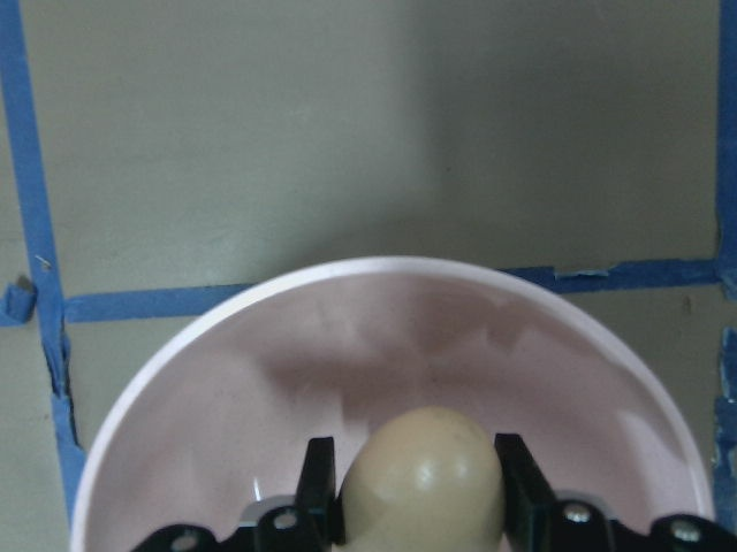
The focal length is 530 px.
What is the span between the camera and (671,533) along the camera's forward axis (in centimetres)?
10.2

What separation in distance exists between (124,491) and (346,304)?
3.20 inches

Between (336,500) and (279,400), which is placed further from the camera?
(279,400)

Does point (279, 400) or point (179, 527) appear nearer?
point (179, 527)

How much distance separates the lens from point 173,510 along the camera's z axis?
157 millimetres

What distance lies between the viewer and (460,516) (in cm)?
12.7

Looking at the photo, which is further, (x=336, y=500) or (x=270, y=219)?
(x=270, y=219)

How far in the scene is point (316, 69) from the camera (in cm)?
17.4

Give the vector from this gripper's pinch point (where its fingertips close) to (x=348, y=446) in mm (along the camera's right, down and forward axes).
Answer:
(-21, 2, 26)

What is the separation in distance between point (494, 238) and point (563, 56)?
0.208ft

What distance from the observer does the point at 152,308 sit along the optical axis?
185mm

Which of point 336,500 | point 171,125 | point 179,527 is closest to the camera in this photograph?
point 179,527

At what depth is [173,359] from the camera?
0.514ft

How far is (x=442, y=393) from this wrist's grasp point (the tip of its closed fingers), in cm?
3.3

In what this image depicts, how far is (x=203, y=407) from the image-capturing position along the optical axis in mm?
164

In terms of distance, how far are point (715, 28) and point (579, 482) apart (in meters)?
0.160

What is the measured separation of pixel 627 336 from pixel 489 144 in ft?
0.273

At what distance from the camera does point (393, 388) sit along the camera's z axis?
0.184 metres

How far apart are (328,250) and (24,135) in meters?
0.107

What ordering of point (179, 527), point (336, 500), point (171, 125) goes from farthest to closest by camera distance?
point (171, 125) → point (336, 500) → point (179, 527)

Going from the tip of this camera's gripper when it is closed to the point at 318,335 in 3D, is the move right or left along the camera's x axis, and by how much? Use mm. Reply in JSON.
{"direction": "left", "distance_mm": 30}

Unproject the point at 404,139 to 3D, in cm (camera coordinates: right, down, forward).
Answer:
(1.0, -4.5, 17.8)

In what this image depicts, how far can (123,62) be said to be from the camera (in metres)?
0.173

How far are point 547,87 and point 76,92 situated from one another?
155 millimetres

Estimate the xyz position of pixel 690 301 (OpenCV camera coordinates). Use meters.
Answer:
(0.111, 0.009, 0.187)

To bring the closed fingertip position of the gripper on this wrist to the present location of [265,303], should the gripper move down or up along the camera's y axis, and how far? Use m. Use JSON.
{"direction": "up", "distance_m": 0.050}

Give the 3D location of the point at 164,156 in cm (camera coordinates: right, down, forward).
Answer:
(-7.0, -3.9, 17.8)
